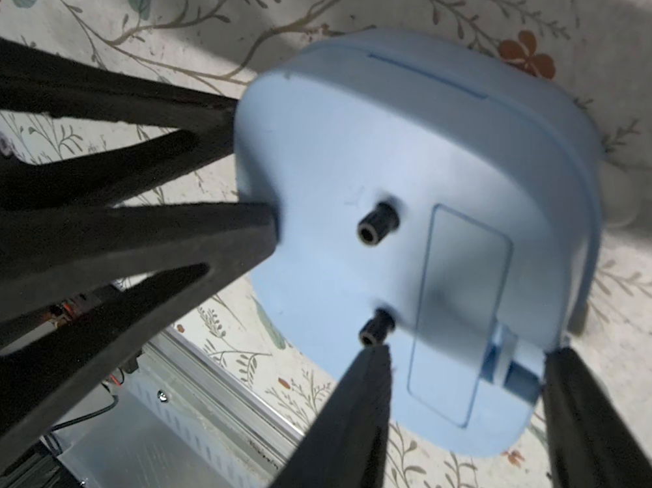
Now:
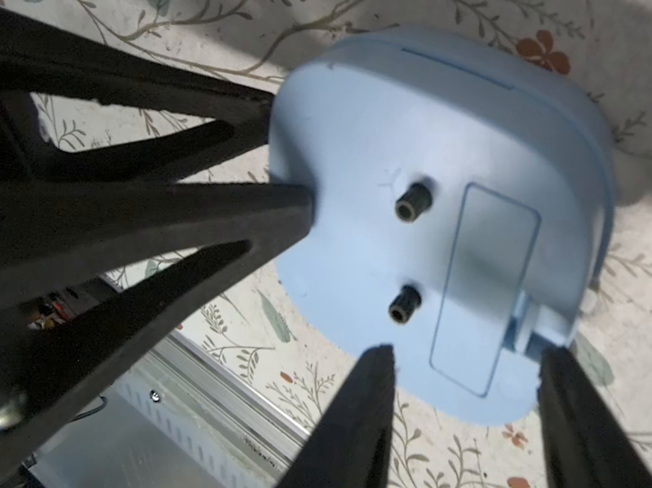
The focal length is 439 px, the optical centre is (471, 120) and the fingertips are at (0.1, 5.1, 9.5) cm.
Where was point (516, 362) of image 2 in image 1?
[495, 394]
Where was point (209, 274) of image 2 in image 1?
[163, 300]
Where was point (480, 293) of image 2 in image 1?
[452, 323]
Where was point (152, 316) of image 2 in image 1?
[102, 345]
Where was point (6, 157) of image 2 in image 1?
out of view
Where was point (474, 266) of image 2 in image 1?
[445, 293]
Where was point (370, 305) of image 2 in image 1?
[342, 328]
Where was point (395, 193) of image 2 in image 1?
[360, 213]
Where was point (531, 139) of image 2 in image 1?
[500, 158]
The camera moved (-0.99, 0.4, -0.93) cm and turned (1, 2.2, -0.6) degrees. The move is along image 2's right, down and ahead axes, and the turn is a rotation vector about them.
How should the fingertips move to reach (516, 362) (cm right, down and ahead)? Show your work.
Same point in image 1: (495, 394)
Lens distortion: small
Corrected for the turn = (495, 394) rotated by (-1, -2.2, 0.6) degrees = (475, 405)
Shift in y = 405 − 362 = 43 px
Pixels from centre = 405 − 120 = 285 px
Depth = (focal length × move down − pixels from centre × move ahead) / shift = (439 × 0.4 − 285 × (-0.93)) / 43 = (175.6 − (-265.05)) / 43 = 440.65 / 43 = 10.2 cm
Right of the camera ≈ 1.1 cm
Down from the camera ≈ 5.2 cm
Offset = (right, down, depth) − fingertips = (1.1, 5.2, 10.2) − (0.1, 5.1, 9.5) = (1.0, 0.1, 0.7) cm
Between the fingers? maybe
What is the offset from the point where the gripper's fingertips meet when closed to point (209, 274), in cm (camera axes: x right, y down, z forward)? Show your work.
Same point in image 1: (163, 300)
Lens distortion: small
Corrected for the turn = (163, 300) rotated by (-1, -2.2, 0.6) degrees = (133, 311)
Shift in x = 133 − 209 = -76 px
Pixels from centre = 133 − 471 = -338 px
Depth = (focal length × move right − pixels from centre × move ahead) / shift = (439 × (-0.99) − (-338) × (-0.93)) / (-76) = (-434.61 − 314.34) / (-76) = -748.95 / (-76) = 9.9 cm
Right of the camera ≈ -5.9 cm
Down from the camera ≈ 3.2 cm
Offset = (right, down, depth) − fingertips = (-5.9, 3.2, 9.9) − (0.1, 5.1, 9.5) = (-6.0, -1.9, 0.4) cm
Between the fingers? no
